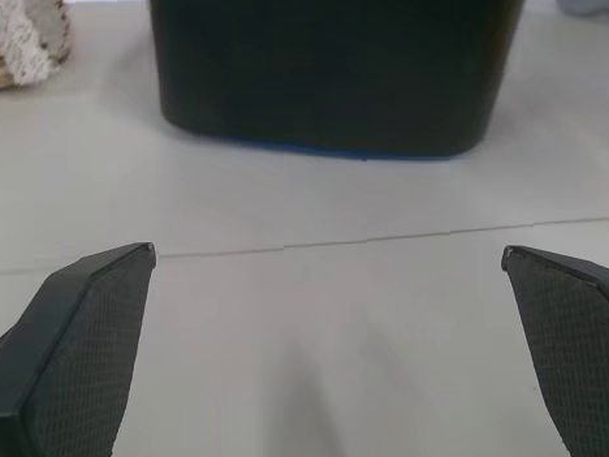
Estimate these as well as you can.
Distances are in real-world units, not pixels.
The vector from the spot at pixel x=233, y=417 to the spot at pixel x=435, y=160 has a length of 187 mm.
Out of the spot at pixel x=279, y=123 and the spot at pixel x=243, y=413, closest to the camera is the spot at pixel x=243, y=413.
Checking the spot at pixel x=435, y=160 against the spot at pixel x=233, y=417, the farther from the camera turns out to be the spot at pixel x=435, y=160.
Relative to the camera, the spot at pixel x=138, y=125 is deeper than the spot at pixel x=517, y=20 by 55 mm.
